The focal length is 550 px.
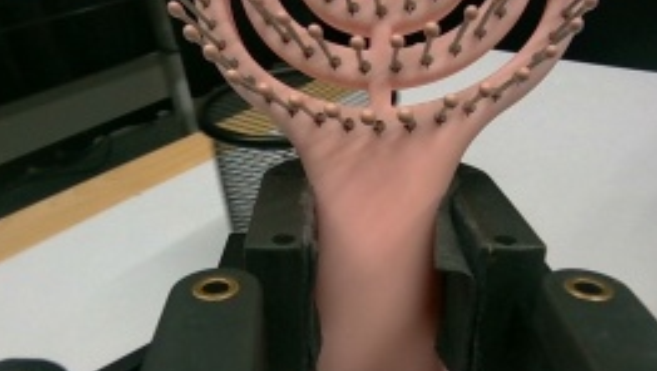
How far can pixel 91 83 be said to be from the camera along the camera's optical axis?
1.67 m

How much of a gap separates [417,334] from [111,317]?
0.24 m

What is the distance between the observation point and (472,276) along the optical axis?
0.08 meters

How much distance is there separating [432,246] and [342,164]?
0.82 inches

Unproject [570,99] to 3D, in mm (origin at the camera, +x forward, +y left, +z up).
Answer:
(467, -207, 73)

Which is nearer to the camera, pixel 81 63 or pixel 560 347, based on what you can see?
pixel 560 347

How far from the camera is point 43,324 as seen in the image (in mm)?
281

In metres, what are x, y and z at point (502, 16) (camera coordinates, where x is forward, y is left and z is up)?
(0.088, -0.028, 0.027)

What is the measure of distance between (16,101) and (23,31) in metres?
0.19

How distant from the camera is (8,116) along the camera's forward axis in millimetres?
1525

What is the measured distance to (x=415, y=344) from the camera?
0.287 feet

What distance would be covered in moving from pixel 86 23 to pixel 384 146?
70.76 inches

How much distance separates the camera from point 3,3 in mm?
934

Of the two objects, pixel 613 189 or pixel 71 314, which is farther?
pixel 613 189

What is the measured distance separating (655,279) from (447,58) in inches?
9.34

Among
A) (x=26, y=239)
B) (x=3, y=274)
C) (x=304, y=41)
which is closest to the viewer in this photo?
(x=304, y=41)

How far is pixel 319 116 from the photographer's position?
0.294 ft

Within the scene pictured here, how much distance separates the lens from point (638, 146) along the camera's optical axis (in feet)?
1.26

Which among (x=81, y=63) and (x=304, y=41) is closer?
(x=304, y=41)

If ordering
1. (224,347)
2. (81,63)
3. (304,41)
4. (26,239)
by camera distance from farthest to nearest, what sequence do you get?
(81,63)
(26,239)
(304,41)
(224,347)

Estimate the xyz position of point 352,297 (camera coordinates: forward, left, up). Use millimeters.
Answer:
(90, -4, -19)

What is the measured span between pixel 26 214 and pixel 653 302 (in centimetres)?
42.6

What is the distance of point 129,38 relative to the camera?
1.76 metres
